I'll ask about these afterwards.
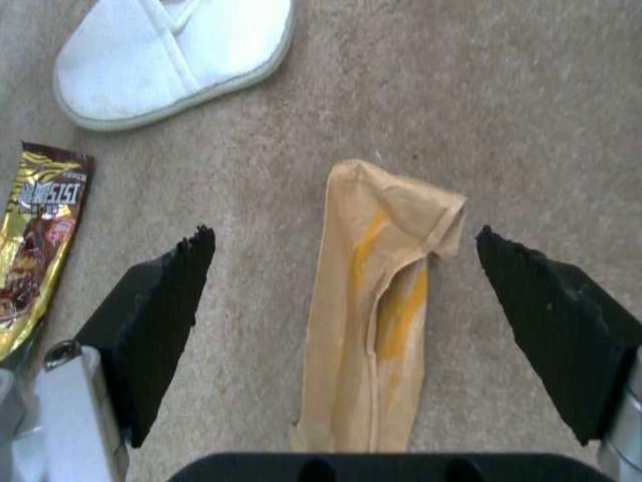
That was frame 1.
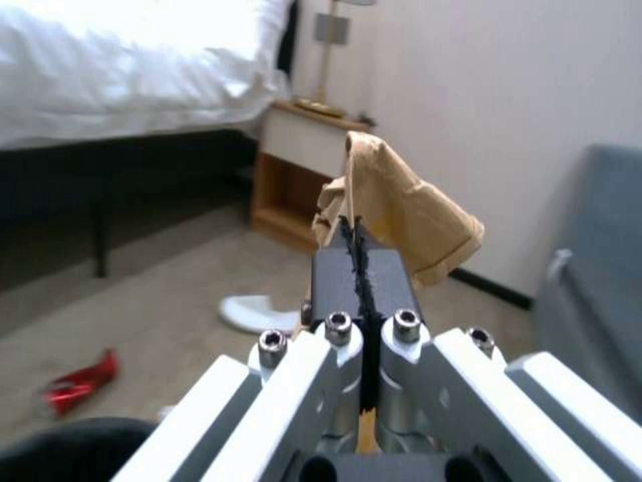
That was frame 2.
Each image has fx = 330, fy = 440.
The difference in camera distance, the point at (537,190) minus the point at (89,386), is 719 mm.
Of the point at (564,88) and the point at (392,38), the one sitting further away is the point at (392,38).
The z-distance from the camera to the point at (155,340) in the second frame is 821 mm.
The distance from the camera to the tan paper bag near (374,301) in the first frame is 215 mm.
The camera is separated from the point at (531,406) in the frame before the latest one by 216 mm.
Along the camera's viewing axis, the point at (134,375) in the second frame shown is 727 mm out.
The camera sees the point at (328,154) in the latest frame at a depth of 1265 mm.
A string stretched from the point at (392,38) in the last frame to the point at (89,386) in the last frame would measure 1476 mm.
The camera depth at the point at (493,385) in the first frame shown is 224 mm.
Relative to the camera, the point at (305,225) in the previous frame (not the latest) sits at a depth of 280 mm.
